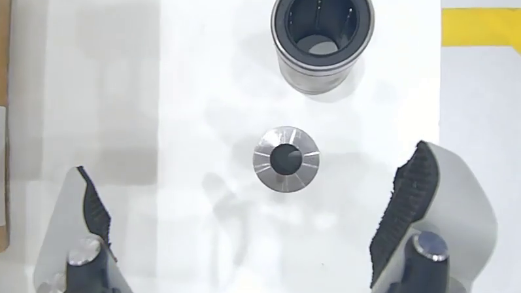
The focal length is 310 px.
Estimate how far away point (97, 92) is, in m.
0.249
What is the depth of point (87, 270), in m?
0.077
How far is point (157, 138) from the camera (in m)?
0.242
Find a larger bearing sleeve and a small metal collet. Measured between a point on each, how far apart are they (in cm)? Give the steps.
Larger bearing sleeve: at (321, 31), depth ≈ 21.3 cm
Small metal collet: at (287, 159), depth ≈ 17.7 cm
Difference across the image ≈ 9.1 cm
Depth difference = 21.3 - 17.7 = 3.6 cm
Straight-line distance = √(difference across the image² + depth difference²) = √(9.1² + 3.6²) = 9.8 cm
